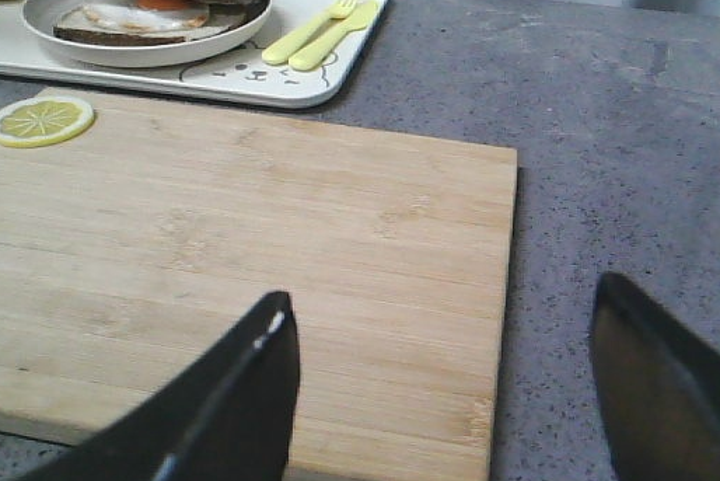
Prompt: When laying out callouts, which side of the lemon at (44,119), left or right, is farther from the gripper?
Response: Left

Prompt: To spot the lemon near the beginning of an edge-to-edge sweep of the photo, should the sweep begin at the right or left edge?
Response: Left

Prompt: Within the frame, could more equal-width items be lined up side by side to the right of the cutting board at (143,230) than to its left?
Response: Yes

